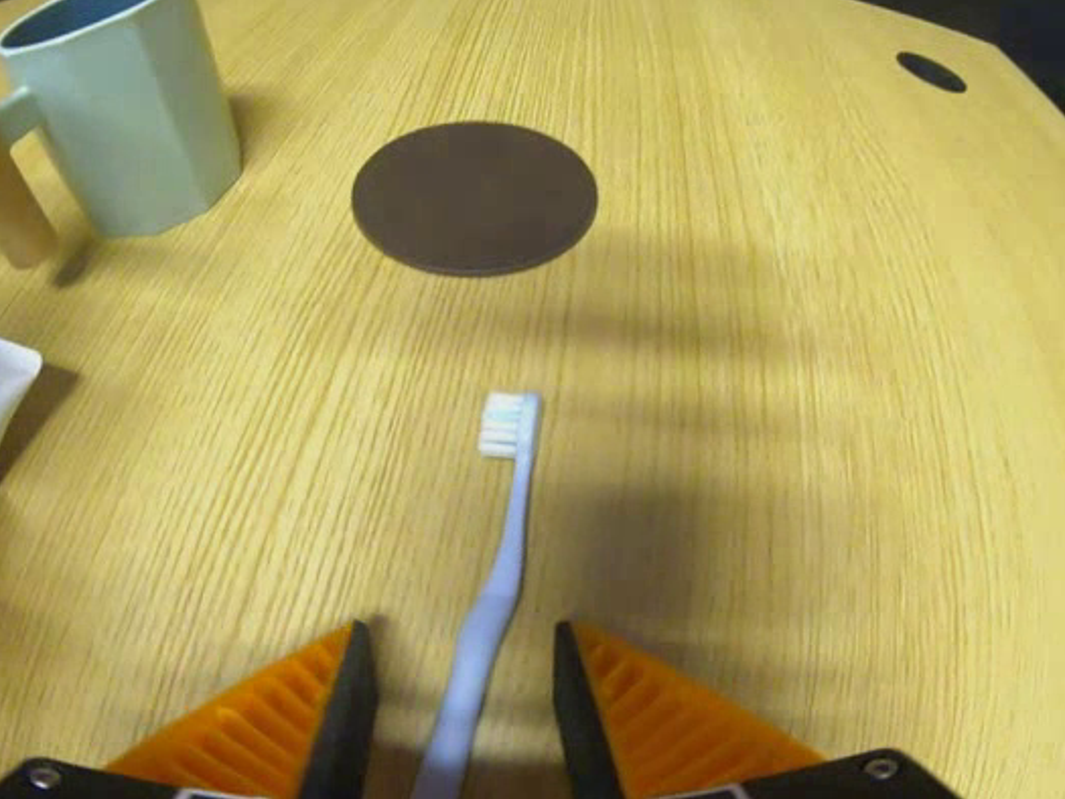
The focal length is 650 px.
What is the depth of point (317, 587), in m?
0.148
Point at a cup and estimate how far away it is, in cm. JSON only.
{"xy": [110, 55], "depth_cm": 16.2}
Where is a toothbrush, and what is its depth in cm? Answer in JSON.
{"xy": [506, 441], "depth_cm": 16.8}
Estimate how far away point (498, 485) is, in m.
0.163
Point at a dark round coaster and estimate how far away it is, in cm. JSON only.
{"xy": [471, 197], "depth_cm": 22.7}
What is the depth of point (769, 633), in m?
0.134
